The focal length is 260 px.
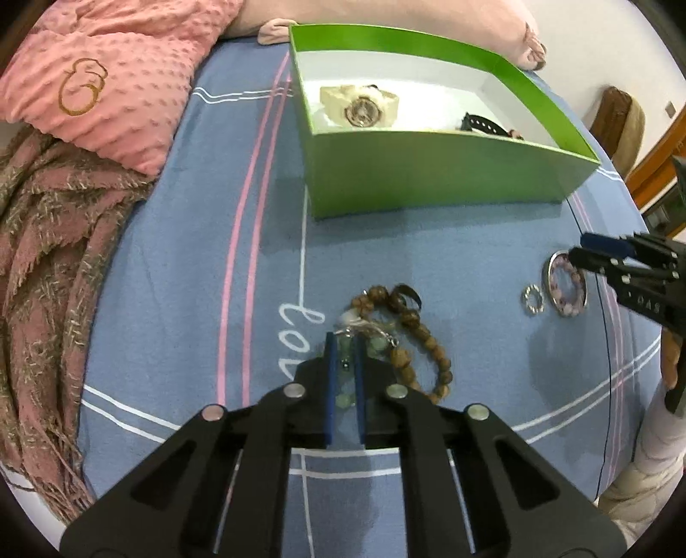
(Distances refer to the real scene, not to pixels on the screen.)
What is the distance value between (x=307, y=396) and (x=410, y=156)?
0.402 ft

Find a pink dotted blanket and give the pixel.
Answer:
(116, 77)

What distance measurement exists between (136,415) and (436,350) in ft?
0.631

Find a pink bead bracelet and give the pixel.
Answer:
(566, 288)

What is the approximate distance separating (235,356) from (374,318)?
8.2cm

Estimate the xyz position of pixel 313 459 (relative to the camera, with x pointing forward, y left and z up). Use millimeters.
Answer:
(116, 16, -101)

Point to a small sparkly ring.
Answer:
(533,301)

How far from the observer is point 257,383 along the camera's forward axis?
13.0 cm

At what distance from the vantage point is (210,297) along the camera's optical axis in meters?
0.145

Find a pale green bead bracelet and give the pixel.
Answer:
(345,397)

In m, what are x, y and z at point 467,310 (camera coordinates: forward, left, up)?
(0.156, -0.081, -0.024)

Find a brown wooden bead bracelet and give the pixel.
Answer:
[425, 339]

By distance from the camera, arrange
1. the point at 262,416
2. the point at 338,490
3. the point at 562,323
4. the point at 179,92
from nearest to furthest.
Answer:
1. the point at 262,416
2. the point at 338,490
3. the point at 562,323
4. the point at 179,92

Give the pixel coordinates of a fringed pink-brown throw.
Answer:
(47, 241)

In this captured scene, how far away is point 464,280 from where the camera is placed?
16.4 centimetres

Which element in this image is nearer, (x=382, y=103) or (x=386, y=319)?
(x=386, y=319)

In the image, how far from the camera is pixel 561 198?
0.200 metres

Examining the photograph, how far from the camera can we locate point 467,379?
139mm

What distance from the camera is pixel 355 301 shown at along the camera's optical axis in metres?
0.146

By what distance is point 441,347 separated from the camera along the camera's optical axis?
14.2 cm

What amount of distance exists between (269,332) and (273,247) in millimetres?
53

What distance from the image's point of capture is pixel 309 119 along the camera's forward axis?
0.107 m

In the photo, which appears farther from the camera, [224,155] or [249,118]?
[249,118]
